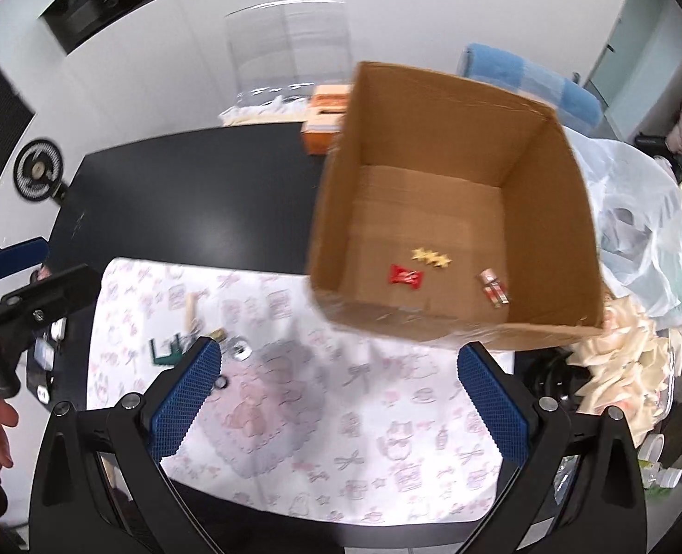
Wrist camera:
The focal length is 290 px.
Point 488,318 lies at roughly fifteen inches from the camera.
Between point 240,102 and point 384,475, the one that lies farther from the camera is point 240,102.
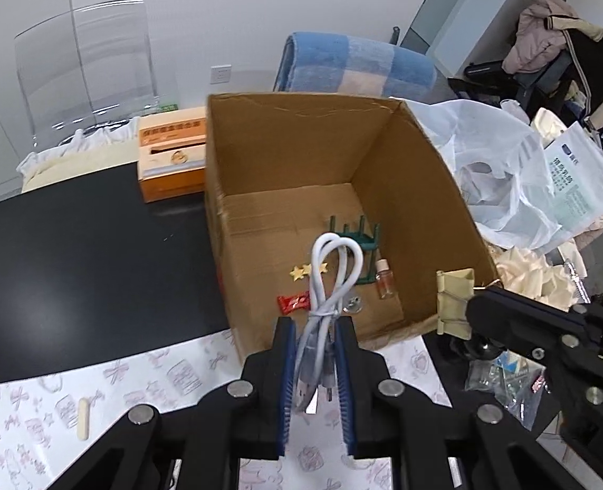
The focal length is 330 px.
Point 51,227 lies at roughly seventeen inches from the camera.
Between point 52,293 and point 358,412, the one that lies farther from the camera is point 52,293.
